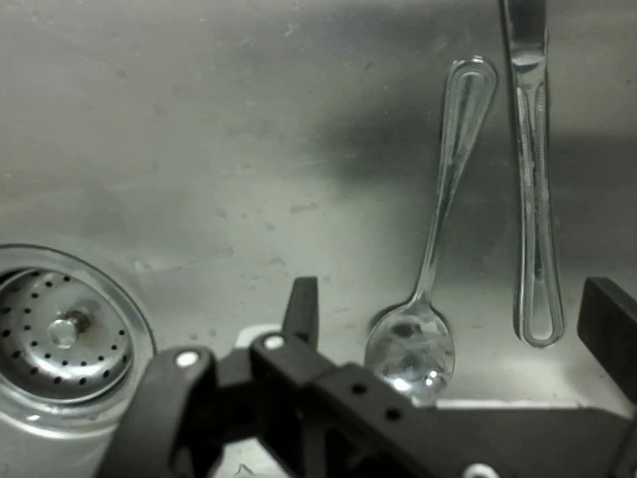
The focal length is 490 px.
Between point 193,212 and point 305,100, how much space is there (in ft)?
0.239

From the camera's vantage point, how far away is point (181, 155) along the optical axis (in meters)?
0.217

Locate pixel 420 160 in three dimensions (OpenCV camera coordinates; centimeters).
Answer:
(4.4, -3.3, 20.6)

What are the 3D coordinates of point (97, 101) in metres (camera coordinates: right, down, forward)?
(-0.092, -0.058, 0.212)

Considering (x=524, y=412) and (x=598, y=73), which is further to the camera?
(x=598, y=73)

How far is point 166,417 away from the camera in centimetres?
9.3

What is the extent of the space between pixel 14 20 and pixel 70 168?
0.060 meters

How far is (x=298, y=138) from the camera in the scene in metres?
0.209

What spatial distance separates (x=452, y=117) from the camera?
0.198 meters

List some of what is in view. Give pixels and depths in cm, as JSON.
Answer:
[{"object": "drain strainer", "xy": [53, 335], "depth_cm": 27.7}, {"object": "table knife", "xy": [533, 179], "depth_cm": 20.4}, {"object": "spoon", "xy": [444, 192], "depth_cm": 21.0}]

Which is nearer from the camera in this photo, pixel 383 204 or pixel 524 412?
pixel 524 412

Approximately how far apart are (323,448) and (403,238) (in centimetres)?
13.5

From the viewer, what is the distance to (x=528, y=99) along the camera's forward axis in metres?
0.192

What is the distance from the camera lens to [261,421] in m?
0.118

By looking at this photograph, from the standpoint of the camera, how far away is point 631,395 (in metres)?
0.125

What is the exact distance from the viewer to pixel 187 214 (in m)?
0.228

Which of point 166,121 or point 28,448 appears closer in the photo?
point 166,121

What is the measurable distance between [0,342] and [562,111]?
0.302 meters
